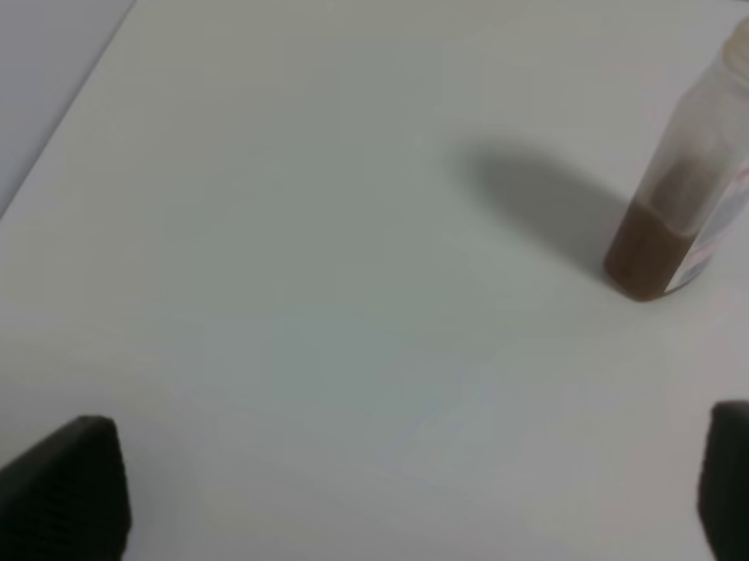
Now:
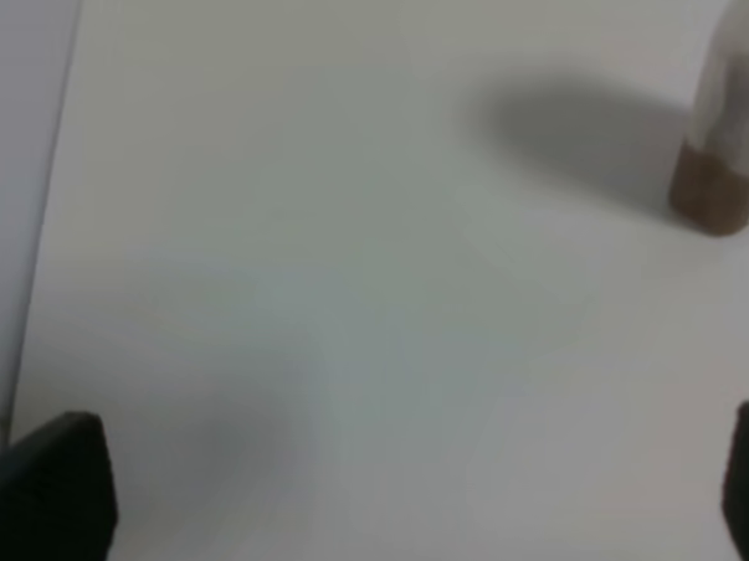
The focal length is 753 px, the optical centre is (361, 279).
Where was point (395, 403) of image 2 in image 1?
[346, 353]
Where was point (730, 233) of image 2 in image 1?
[650, 300]
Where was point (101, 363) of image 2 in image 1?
[87, 259]
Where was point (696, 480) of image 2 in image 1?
[586, 468]
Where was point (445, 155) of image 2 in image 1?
[435, 189]
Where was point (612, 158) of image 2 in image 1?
[568, 227]
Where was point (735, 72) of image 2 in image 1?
[687, 138]
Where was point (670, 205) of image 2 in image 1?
[604, 269]
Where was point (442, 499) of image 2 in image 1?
[369, 434]
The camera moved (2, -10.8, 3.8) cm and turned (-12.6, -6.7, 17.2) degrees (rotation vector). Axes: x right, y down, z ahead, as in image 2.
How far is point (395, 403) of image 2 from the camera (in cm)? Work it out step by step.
In image 1: (346, 353)
Lens distortion: small
Corrected for the turn = (346, 353) rotated by (12.6, 6.7, -17.2) degrees = (431, 177)
Shift in y = 177 − 403 = -226 px
Pixels from centre = 177 − 279 = -102 px
Depth = (focal length × move down − pixels from centre × move ahead) / shift = (753 × (-10.8) − (-102) × 3.8) / (-226) = (-8132.4 − (-387.6)) / (-226) = -7744.8 / (-226) = 34.3 cm
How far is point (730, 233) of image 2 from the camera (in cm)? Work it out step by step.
In image 1: (650, 300)
Lens distortion: small
Corrected for the turn = (650, 300) rotated by (12.6, 6.7, -17.2) degrees = (733, 22)
Shift in y = 22 − 233 = -211 px
Pixels from centre = 22 − 279 = -257 px
Depth = (focal length × move down − pixels from centre × move ahead) / shift = (753 × (-10.8) − (-257) × 3.8) / (-211) = (-8132.4 − (-976.6)) / (-211) = -7155.8 / (-211) = 33.9 cm
